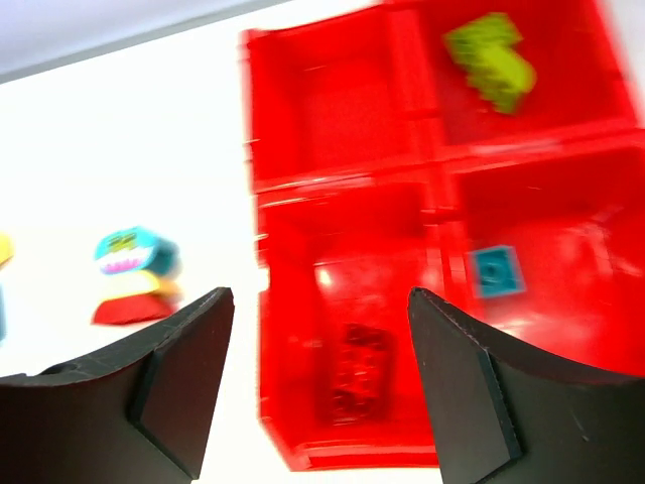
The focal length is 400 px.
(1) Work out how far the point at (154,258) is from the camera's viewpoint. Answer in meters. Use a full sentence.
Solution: The point at (154,258) has a depth from the camera of 0.329 meters.
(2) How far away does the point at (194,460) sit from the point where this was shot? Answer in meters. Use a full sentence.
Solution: The point at (194,460) has a depth from the camera of 0.107 meters.
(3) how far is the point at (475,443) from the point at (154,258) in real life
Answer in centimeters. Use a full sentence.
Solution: The actual distance between the point at (154,258) and the point at (475,443) is close to 29.9 centimeters.
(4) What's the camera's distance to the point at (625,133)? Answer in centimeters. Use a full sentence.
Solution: From the lens, the point at (625,133) is about 21.9 centimeters away.
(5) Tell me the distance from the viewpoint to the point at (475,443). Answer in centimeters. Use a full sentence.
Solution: The distance from the camera to the point at (475,443) is 8.5 centimeters.
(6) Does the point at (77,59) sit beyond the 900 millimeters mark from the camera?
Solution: no
